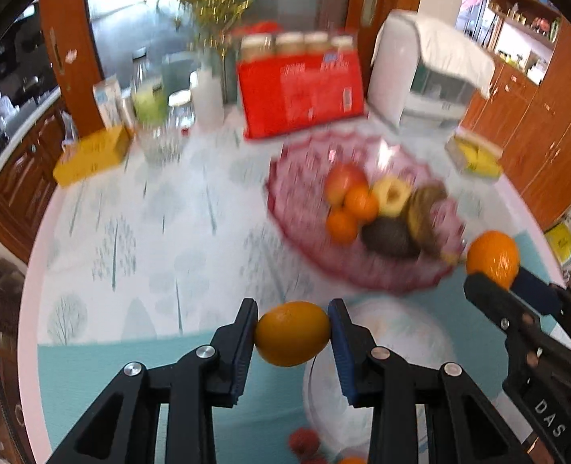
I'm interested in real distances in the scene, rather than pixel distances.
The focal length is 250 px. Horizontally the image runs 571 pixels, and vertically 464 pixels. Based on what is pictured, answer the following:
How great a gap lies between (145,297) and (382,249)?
0.307m

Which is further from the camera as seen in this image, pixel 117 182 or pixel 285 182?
pixel 117 182

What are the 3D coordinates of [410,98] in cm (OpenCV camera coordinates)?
(26.3, -28.8, 42.0)

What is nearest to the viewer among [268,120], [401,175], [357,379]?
[357,379]

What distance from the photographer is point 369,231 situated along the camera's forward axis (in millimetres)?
295

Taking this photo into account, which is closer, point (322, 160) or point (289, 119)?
point (322, 160)

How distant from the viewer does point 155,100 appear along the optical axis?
40.3 cm

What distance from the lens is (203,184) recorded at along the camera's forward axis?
385mm

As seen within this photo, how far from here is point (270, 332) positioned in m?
0.100

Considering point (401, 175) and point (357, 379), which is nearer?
point (357, 379)

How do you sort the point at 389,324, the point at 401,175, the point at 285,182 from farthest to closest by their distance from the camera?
1. the point at 401,175
2. the point at 285,182
3. the point at 389,324

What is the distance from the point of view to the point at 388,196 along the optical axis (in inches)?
12.52

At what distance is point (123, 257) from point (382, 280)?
13.55 inches

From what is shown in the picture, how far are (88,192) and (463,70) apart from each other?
0.818m

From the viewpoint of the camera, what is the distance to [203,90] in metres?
0.408

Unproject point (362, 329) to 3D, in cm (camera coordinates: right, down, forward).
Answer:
(3.1, 3.9, 9.1)

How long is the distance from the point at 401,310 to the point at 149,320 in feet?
1.044

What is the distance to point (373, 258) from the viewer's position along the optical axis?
0.308 meters

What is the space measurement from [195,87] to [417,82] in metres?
0.450

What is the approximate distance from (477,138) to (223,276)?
60.1 cm

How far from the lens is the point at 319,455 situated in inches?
7.07

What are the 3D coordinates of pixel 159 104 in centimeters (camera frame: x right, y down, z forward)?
(-26.2, -26.8, 41.6)

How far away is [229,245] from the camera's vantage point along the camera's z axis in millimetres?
323
